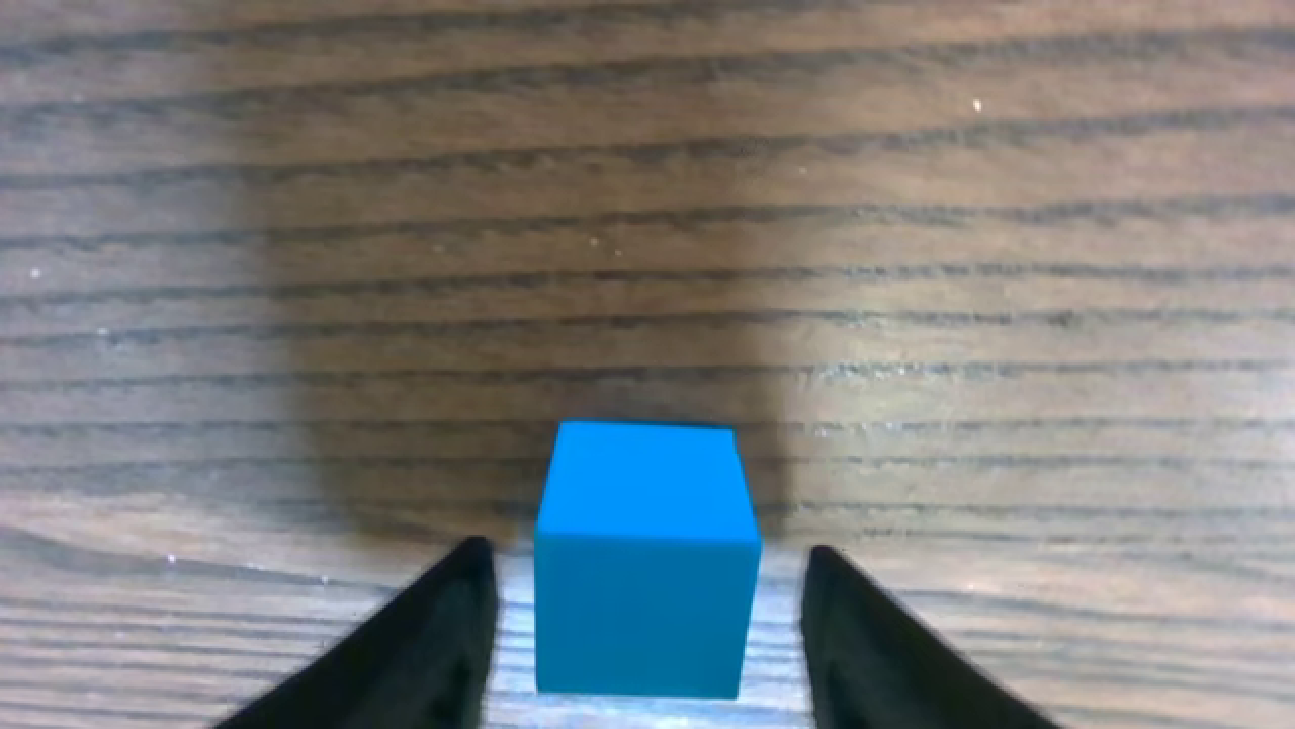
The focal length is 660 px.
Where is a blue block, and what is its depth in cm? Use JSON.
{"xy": [644, 529], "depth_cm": 7.6}
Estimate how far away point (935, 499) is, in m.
0.10
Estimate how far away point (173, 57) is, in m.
0.08
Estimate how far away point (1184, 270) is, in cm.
9.2
